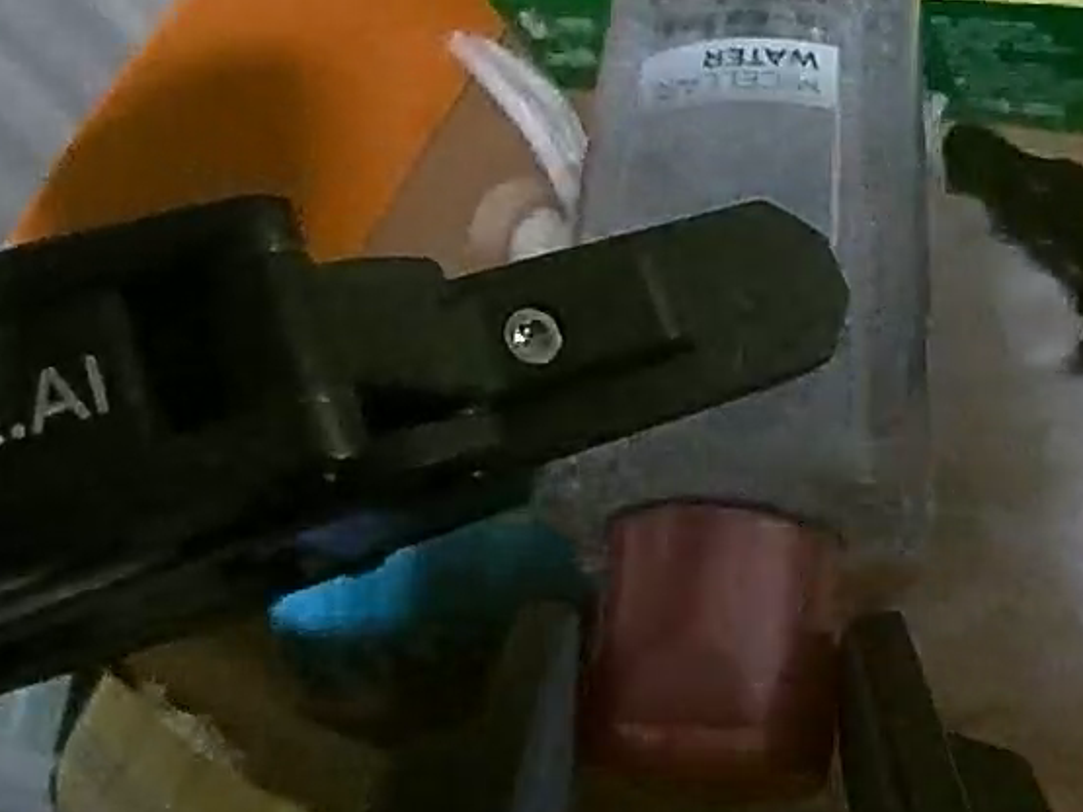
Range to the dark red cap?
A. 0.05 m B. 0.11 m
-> B
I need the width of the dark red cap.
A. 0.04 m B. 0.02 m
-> B
